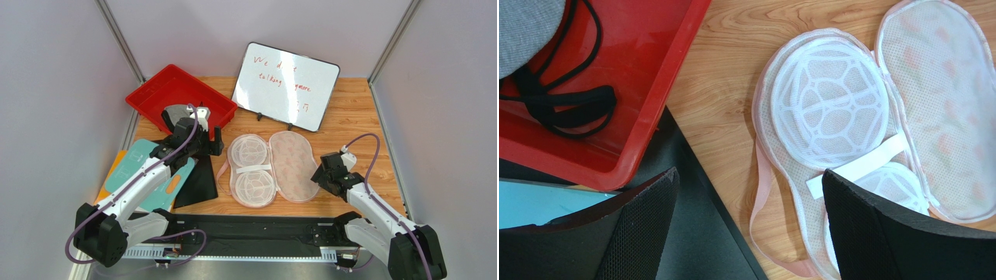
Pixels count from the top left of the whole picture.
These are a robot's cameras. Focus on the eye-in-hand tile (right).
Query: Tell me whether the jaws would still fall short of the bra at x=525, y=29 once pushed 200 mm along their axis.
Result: nope
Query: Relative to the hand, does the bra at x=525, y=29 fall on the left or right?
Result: For the bra at x=525, y=29, it's left.
